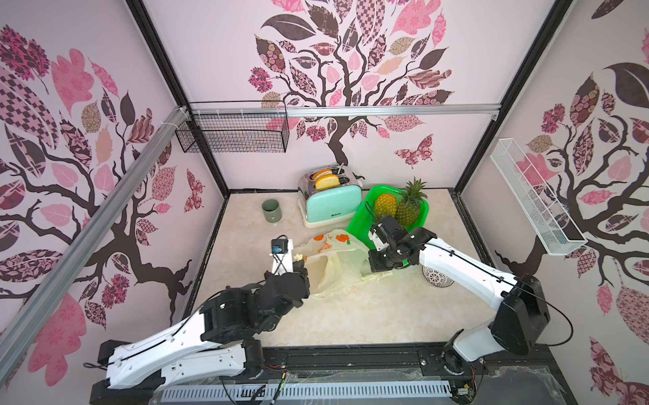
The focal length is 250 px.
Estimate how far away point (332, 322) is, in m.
0.834
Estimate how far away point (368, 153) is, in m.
1.125
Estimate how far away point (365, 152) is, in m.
1.121
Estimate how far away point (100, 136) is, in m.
0.594
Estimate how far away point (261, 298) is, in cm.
44.5
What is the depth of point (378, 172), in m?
1.211
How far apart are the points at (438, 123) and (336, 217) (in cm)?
57.7
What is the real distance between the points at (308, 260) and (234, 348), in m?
0.307
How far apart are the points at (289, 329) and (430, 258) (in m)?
0.540
